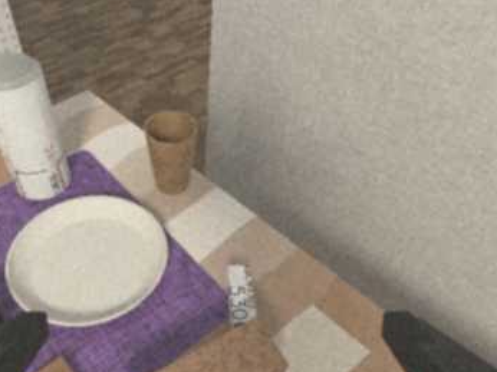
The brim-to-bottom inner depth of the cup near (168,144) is 6.7 centimeters.
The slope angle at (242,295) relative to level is 0°.
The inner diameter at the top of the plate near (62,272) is 13.0 centimeters.
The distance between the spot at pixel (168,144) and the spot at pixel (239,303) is 15.2 centimeters.
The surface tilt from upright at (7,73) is 89°.
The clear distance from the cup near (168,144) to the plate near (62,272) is 3.6 centimeters.
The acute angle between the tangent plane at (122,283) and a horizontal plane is 0°.
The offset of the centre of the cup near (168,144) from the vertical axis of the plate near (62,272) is 12.3 centimeters.
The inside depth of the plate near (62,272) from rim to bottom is 1.5 centimeters.
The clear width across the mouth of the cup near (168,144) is 4.5 centimeters.
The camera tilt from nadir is 45°.
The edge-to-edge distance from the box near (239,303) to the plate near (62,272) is 5.3 centimeters.
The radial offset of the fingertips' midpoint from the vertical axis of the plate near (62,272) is 19.7 centimeters.
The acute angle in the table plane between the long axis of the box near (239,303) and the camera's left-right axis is 84°.
